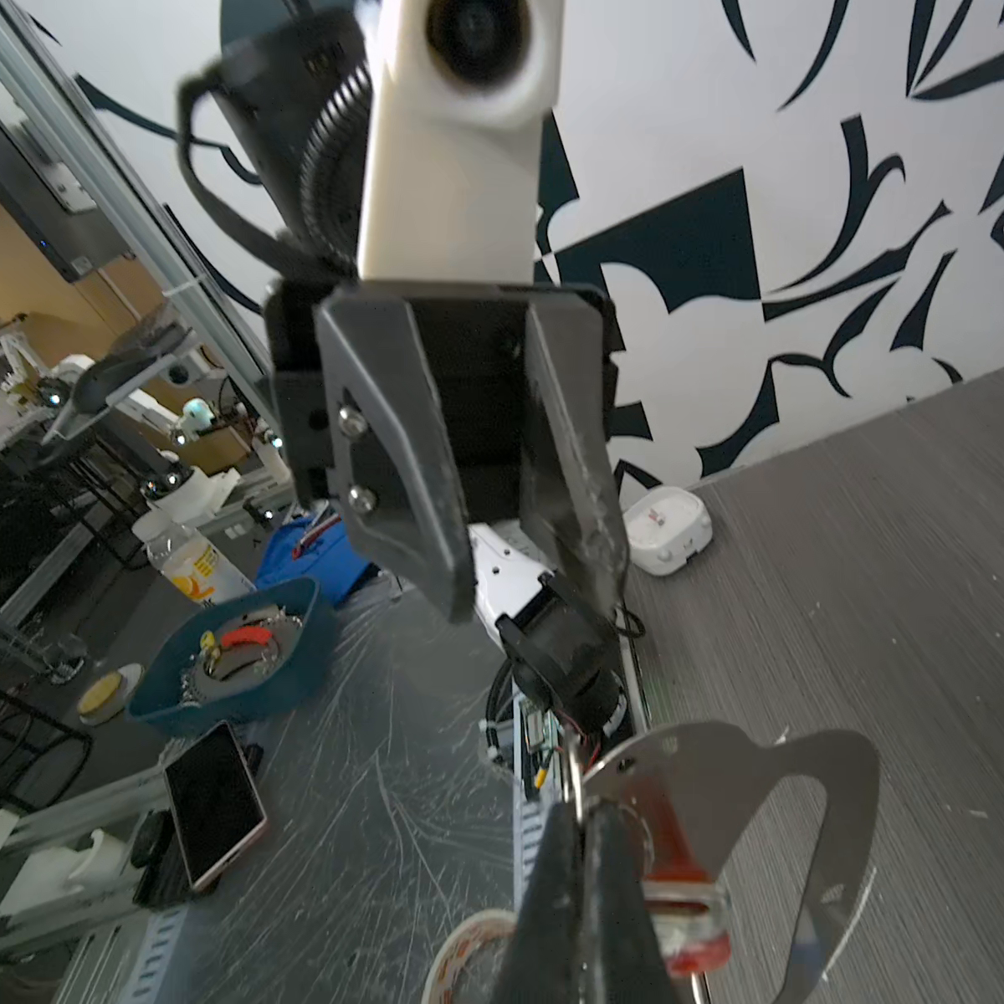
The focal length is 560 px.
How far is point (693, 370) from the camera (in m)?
0.690
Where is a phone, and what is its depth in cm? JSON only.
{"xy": [219, 817], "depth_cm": 55.6}
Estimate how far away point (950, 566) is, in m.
0.501
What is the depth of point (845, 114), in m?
0.552
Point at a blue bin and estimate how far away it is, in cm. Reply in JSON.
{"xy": [292, 684], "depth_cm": 64.8}
